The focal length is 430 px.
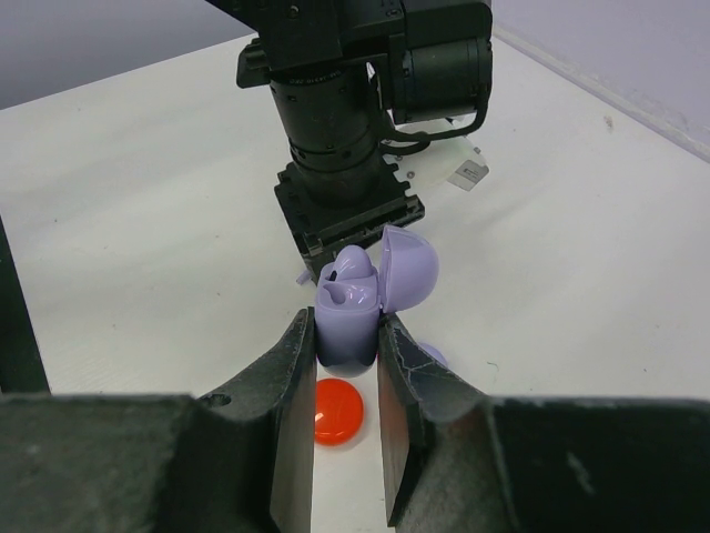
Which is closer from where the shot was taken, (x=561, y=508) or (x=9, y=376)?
(x=561, y=508)

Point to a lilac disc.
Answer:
(433, 355)

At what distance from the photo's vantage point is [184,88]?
0.57m

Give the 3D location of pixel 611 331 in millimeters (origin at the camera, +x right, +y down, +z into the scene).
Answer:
(224, 55, 374)

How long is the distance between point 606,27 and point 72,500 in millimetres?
684

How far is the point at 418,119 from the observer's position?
0.24m

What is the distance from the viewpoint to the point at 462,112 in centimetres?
24.4

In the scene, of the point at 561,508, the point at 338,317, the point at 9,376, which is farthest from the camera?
the point at 9,376

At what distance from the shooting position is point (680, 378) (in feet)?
1.15

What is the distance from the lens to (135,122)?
53.2 cm

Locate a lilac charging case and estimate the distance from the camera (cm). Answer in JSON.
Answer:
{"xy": [346, 317], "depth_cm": 12.5}

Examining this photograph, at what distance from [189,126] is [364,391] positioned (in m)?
0.39

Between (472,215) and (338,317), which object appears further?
(472,215)

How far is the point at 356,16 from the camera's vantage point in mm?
211

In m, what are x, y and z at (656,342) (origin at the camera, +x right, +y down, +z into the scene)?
(0.259, 0.064, 0.368)

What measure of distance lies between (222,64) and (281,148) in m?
0.20

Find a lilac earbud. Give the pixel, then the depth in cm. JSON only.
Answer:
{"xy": [355, 267], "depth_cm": 14.7}

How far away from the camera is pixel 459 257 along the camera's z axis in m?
0.42

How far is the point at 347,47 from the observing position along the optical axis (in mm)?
217

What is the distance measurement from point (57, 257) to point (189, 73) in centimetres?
32.0
